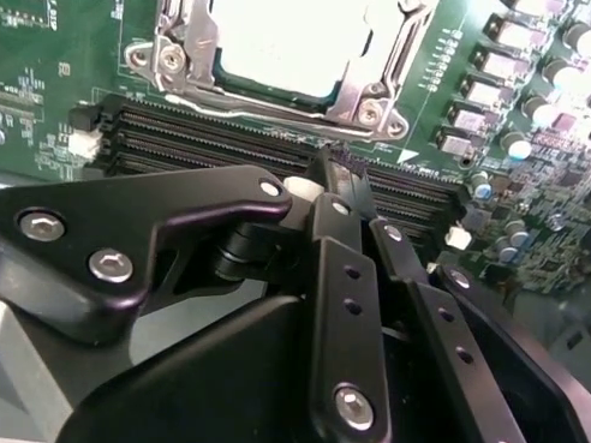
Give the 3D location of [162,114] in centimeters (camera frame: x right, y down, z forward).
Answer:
(-4.8, -3.9, 17.1)

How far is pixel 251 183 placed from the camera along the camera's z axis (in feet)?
0.371

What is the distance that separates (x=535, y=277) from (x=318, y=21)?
0.513 feet

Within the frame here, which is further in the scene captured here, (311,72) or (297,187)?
(311,72)

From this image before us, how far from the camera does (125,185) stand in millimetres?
92

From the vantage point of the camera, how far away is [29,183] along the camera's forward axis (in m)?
0.194

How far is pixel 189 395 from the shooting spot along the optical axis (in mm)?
65

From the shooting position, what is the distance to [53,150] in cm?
18.6

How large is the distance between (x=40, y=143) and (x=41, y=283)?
0.451ft

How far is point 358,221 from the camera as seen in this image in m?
0.121

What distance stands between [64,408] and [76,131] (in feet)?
0.396

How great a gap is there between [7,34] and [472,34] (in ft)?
0.510

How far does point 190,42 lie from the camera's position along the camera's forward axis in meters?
0.150

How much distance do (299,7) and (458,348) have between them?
4.24 inches

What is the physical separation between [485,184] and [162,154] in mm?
124

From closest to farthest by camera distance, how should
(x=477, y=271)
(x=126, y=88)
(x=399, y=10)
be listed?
1. (x=399, y=10)
2. (x=126, y=88)
3. (x=477, y=271)

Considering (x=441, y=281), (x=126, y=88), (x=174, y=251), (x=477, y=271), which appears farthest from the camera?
(x=477, y=271)

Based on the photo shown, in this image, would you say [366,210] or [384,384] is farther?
[366,210]

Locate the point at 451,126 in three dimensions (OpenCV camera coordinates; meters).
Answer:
(0.057, -0.035, 0.172)

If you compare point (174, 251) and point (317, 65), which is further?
point (317, 65)

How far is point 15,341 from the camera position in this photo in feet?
0.234

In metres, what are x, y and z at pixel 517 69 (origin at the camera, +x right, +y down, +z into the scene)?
(0.075, -0.052, 0.158)

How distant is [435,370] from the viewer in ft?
0.270
